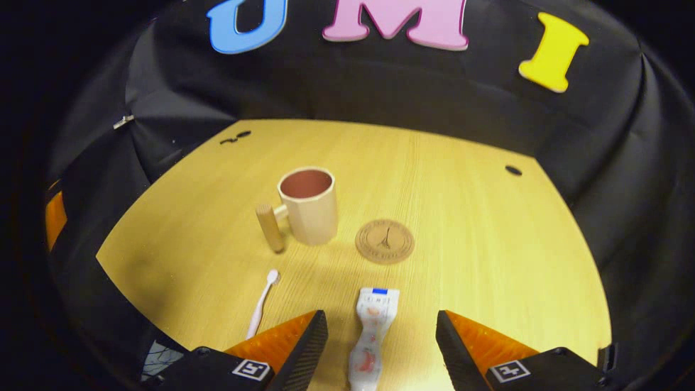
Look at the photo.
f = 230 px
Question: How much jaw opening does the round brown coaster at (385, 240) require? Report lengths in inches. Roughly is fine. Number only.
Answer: 4

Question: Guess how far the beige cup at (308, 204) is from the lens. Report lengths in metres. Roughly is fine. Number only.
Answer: 0.27

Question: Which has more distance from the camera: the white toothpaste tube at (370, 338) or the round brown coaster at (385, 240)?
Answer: round brown coaster

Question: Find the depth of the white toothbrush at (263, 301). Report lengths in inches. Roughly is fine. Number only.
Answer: 10

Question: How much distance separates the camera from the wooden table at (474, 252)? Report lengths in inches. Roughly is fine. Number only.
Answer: 13

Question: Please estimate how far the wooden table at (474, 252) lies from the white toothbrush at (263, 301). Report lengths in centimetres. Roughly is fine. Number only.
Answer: 31

